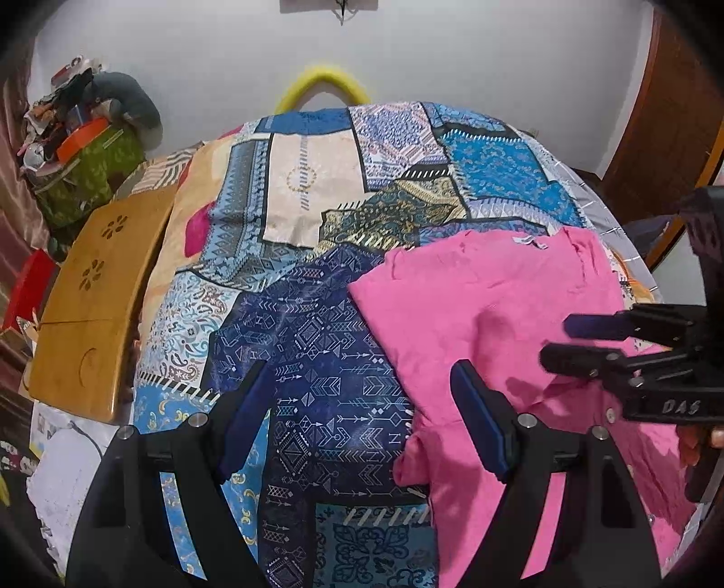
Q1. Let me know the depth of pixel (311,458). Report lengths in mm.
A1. 175 millimetres.

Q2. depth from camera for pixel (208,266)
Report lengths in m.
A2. 0.323 metres.

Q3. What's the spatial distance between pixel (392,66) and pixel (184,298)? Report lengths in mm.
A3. 1327 millimetres.

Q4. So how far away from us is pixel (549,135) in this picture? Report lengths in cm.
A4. 132.1 centimetres.

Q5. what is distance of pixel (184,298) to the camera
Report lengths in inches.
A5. 10.6 inches.

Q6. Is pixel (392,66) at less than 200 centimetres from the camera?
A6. Yes.

